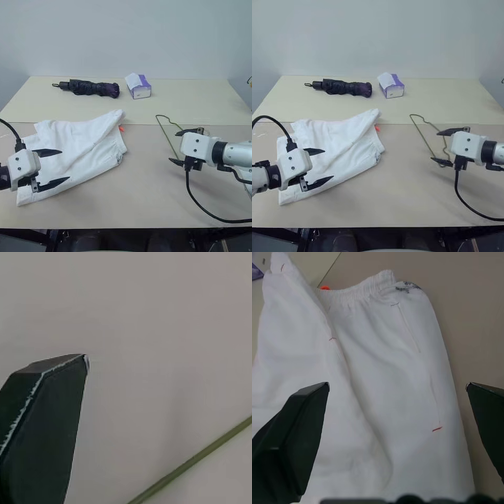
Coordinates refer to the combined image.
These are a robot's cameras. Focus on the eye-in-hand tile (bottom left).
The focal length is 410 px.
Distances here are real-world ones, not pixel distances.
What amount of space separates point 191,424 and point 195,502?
1.52 inches

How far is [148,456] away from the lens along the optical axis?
20.1 centimetres

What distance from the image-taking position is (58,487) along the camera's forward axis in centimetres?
8.3

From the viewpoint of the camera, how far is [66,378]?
8.9 centimetres

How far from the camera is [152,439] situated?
0.203 metres

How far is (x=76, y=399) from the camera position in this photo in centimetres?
9.8

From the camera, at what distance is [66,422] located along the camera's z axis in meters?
0.089

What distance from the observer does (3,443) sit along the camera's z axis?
65 mm

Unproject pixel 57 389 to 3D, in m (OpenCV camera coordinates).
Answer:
(-0.013, 0.002, 0.083)

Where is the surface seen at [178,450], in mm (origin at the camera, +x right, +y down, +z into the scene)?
(27, 36, 209)

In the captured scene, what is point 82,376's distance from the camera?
0.343ft

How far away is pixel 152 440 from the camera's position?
0.203 meters

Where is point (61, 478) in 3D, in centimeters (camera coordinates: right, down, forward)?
(-1.2, 1.9, 8.5)
